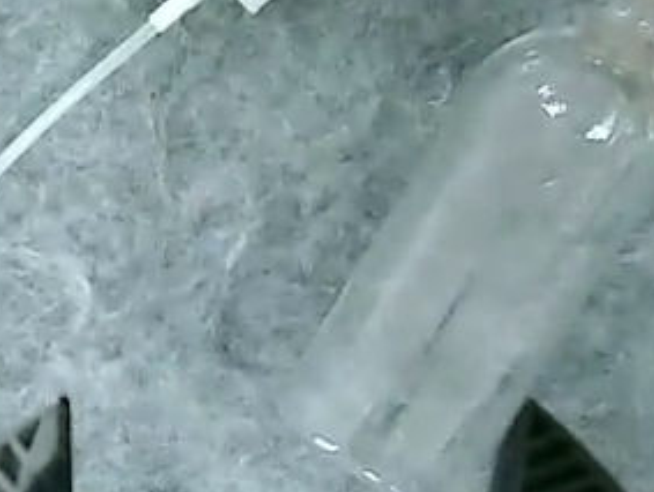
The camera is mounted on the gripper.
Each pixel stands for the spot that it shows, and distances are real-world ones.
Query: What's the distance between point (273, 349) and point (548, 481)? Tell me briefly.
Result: Just about 12 cm.
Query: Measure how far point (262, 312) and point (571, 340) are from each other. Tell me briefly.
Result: The distance is about 7 cm.
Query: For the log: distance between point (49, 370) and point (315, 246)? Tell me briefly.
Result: 7 cm or so.
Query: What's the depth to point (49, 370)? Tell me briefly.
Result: Approximately 23 cm.
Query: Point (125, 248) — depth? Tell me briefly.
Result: I'd estimate 23 cm.
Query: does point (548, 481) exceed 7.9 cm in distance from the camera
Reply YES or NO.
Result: YES
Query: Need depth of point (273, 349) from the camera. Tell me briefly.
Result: I'd say 23 cm.
